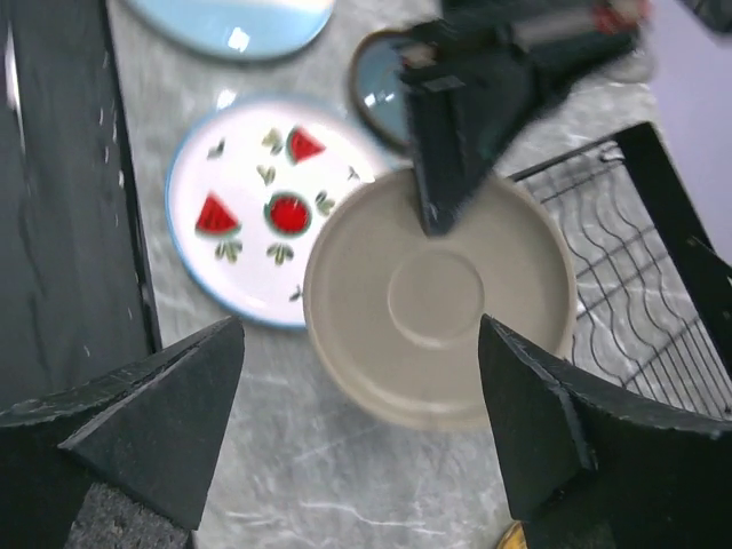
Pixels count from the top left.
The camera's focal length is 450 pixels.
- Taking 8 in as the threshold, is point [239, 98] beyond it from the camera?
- yes
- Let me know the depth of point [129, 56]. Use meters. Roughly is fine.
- around 0.37 m
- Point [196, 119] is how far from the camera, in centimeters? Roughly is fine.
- around 38 cm
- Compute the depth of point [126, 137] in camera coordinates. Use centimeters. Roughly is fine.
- around 36 cm
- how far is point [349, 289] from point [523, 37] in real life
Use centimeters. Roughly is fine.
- around 15 cm
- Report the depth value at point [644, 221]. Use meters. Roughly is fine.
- around 0.56 m
